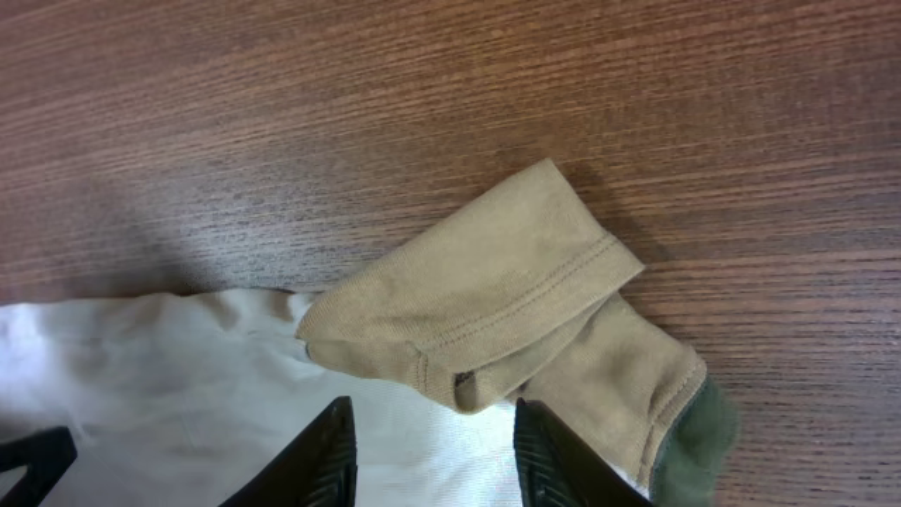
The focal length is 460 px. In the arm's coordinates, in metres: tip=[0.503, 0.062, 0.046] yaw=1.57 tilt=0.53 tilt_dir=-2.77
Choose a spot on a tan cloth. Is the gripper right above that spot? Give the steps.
Tan cloth: at (483, 317)
Spot straight below the gripper: (478, 373)
Offset right in the picture ≈ 0.002 m
Offset up in the picture ≈ 0.017 m
Picture right, in the arm's axes = (cos(yaw), sin(yaw)) = (cos(1.57), sin(1.57)) = (0.001, 1.000)
Picture up, in the arm's axes = (-sin(yaw), cos(yaw)) = (-1.000, 0.001)
Move = offset right * picture right + offset up * picture up = 0.002 * (0.001, 1.000) + 0.017 * (-1.000, 0.001) = (-0.017, 0.002) m
Goal = tip + move = (0.503, 0.062) + (-0.017, 0.002) = (0.486, 0.064) m
Distance to move = sqrt((-0.017)^2 + 0.002^2) = 0.017 m
Lined up (within 0.02 m)? 0.017 < 0.02, so yes
